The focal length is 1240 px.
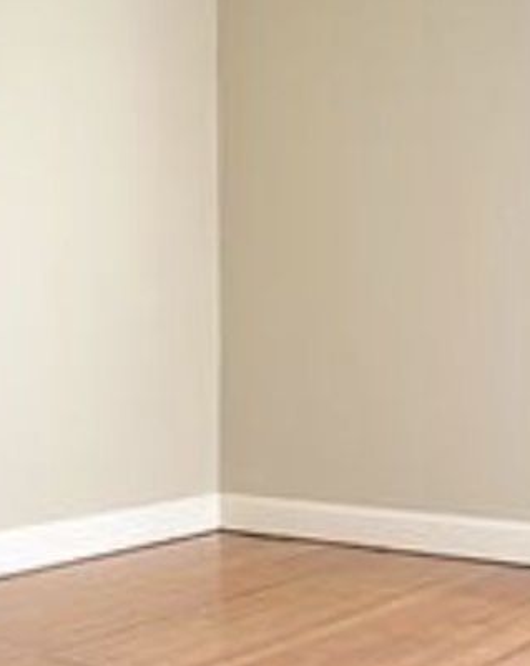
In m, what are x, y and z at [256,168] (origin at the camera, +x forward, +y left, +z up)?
(4.74, 0.03, 0.63)

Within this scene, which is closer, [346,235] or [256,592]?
[256,592]

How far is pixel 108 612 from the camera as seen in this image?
3.41 meters

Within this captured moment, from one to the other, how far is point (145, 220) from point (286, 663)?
2.06 meters

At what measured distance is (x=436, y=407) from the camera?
14.1ft

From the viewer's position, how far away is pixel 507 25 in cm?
415

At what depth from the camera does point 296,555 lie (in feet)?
13.9

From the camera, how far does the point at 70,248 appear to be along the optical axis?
13.7 feet

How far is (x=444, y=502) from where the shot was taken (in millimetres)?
4253

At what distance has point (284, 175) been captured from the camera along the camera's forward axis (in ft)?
15.3

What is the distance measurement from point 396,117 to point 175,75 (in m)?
0.86

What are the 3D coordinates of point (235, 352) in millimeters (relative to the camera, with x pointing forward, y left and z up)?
(4783, 116, -77)

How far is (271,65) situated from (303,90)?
0.18m

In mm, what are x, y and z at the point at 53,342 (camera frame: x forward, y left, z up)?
(4113, 704, -33)

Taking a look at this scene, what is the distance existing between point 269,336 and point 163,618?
1.59 m

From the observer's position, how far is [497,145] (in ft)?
13.7

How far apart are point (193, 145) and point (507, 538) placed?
6.12 ft

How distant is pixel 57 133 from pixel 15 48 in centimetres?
31

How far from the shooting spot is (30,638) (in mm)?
3129

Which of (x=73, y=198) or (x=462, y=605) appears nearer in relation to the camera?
(x=462, y=605)

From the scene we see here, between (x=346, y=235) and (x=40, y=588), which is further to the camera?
(x=346, y=235)
